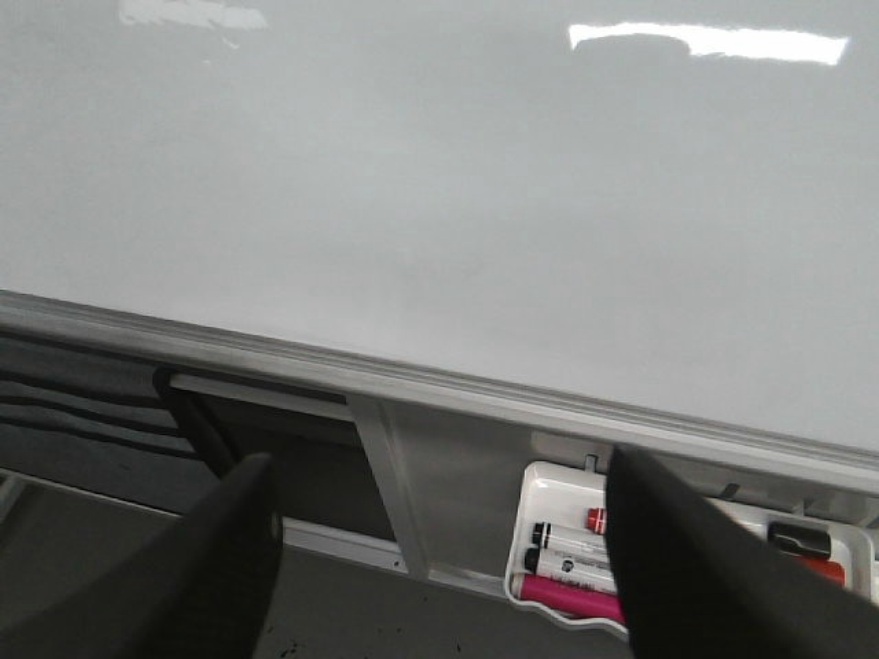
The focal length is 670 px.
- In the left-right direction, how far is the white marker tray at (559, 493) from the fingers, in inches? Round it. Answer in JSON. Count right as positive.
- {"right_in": 3}
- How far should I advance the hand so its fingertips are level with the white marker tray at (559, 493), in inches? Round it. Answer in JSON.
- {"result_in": 10}
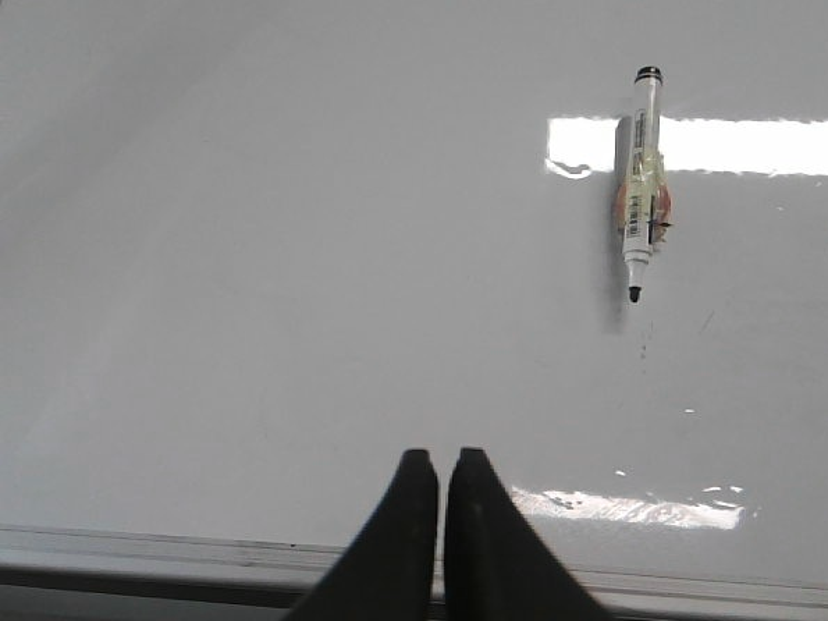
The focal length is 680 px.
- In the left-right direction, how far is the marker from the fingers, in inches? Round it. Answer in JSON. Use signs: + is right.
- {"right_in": 4}
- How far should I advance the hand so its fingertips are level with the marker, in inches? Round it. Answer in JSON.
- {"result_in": 10}
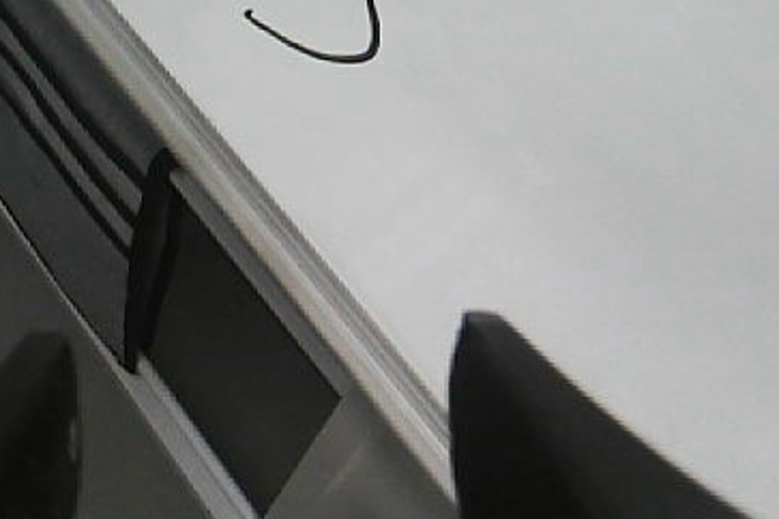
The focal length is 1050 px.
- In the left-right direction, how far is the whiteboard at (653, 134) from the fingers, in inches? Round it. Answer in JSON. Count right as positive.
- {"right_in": 4}
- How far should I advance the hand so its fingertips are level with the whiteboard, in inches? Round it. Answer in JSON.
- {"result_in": 7}
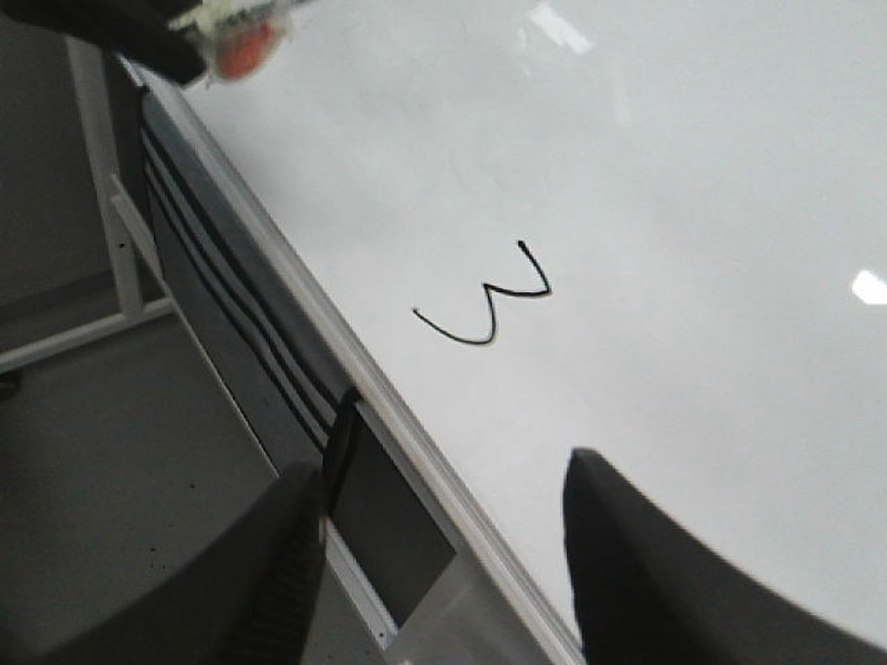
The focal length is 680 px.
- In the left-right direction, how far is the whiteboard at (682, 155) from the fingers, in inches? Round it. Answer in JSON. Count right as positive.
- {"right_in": 4}
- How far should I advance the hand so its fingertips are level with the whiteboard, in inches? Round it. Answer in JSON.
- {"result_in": 8}
